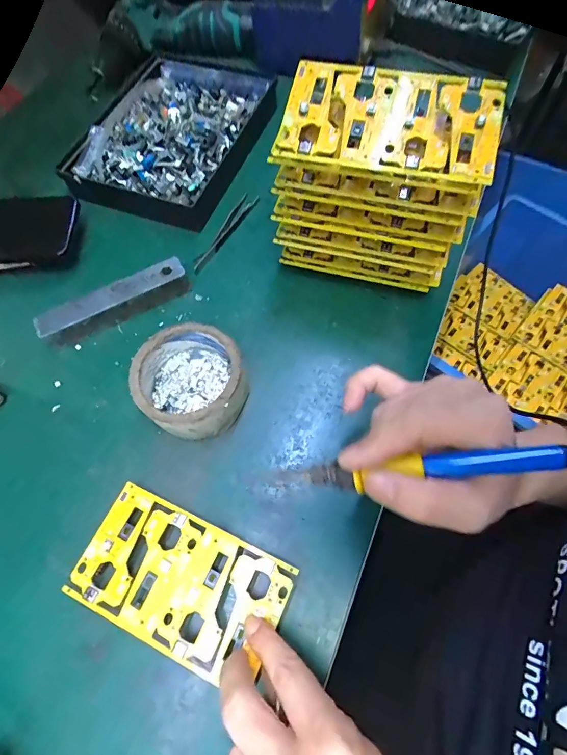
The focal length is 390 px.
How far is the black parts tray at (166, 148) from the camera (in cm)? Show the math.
Opposite edges: (57, 174), (276, 80)
Physical size ≈ 27.8 cm
Size in the image = √((276 - 57)² + (174 - 80)²) = 238 px
Distance from the camera = focal length · physical size / size in the image = 390 · 27.8 / 238 = 45.6 cm
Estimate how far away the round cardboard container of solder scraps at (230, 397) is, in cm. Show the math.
Opposite edges: (128, 382), (247, 382)
Physical size ≈ 9.7 cm
Size in the image = 247 - 128 = 119 px
Distance from the camera = focal length · physical size / size in the image = 390 · 9.7 / 119 = 31.8 cm
